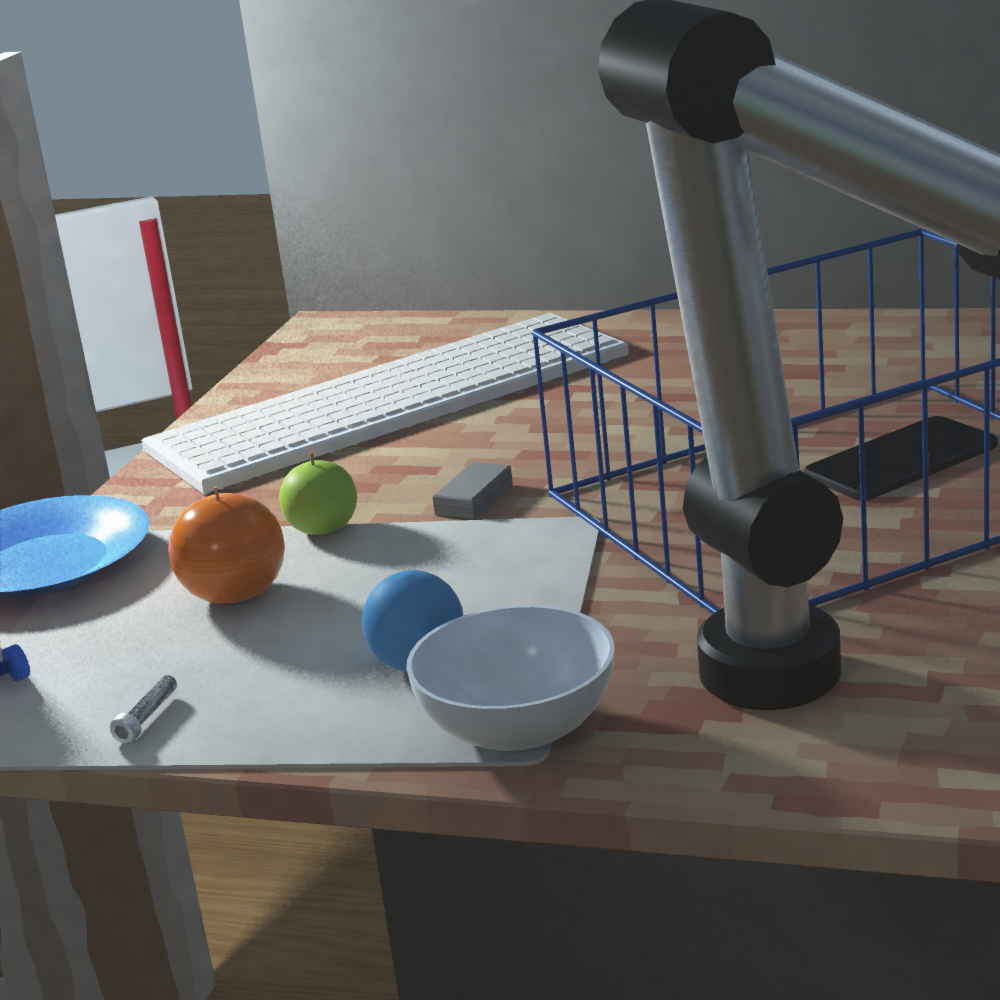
**Question:** Which is farther away in this picture, the bolt at pixel x=142, y=711 or the spot at pixel x=366, y=390? Use a full sentence.
**Answer:** Seen from the camera, of the bolt at pixel x=142, y=711 and the spot at pixel x=366, y=390 the further one is the spot at pixel x=366, y=390.

**Question:** Please identify which of the ball at pixel x=406, y=613 and the block at pixel x=472, y=490 is nearest the camera. Use a full sentence.
**Answer:** Between the ball at pixel x=406, y=613 and the block at pixel x=472, y=490, the one more in the foreground is the ball.

**Question:** Need the farther of the phone at pixel x=900, y=457 and the spot at pixel x=721, y=243 from the camera. Use a full sentence.
**Answer:** For the phone at pixel x=900, y=457 versus the spot at pixel x=721, y=243, the deeper object is the phone at pixel x=900, y=457.

